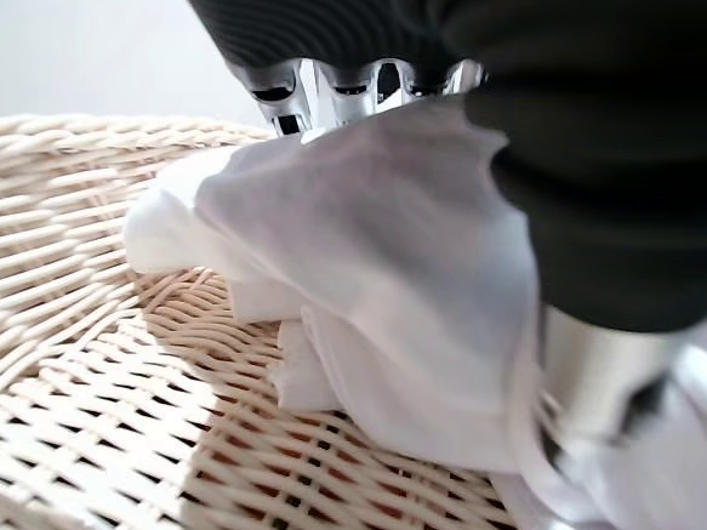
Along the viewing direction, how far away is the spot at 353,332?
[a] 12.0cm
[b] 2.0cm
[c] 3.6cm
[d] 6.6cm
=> [a] 12.0cm
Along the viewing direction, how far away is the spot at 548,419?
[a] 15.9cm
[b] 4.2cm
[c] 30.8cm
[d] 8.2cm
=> [d] 8.2cm
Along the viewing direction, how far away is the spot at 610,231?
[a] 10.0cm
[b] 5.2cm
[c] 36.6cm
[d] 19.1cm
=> [b] 5.2cm
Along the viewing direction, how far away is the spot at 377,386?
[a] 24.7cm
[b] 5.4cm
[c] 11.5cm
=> [c] 11.5cm
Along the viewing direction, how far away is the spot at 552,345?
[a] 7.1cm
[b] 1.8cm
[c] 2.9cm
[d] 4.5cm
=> [a] 7.1cm
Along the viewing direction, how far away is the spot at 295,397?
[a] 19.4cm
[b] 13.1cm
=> [b] 13.1cm
